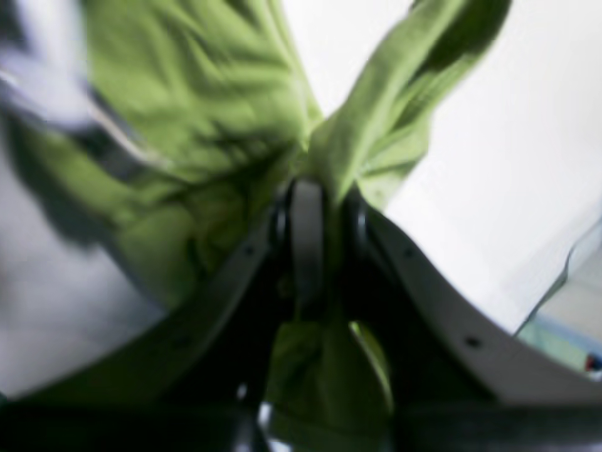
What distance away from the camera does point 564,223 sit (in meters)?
0.496

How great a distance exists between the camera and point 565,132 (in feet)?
1.310

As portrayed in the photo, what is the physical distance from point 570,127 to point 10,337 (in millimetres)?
561

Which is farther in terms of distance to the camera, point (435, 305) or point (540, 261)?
point (540, 261)

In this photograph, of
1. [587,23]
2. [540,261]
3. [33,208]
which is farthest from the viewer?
[540,261]

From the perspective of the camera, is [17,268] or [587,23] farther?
[587,23]

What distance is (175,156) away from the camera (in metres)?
0.176

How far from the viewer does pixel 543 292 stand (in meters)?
0.558

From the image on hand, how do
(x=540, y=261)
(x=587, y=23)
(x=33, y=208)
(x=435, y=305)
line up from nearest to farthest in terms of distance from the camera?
(x=435, y=305), (x=33, y=208), (x=587, y=23), (x=540, y=261)

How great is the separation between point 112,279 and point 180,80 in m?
0.109

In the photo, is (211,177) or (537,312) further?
(537,312)

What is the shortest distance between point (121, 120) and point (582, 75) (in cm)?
48.0

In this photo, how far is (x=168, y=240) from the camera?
0.186 meters

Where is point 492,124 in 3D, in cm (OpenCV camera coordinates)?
(18.8, -9.9, 32.2)

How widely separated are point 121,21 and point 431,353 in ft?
0.560

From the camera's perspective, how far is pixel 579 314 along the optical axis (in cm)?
49.9

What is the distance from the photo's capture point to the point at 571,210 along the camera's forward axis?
1.622 ft

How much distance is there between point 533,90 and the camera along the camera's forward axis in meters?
0.335

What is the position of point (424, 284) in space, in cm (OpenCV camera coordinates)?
(2.6, 1.2, 7.0)

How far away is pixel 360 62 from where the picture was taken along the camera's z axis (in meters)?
0.225

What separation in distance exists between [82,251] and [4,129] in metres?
0.064

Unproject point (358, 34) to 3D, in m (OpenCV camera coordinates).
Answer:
(0.037, -0.123, 0.218)

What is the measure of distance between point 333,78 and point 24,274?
0.199m
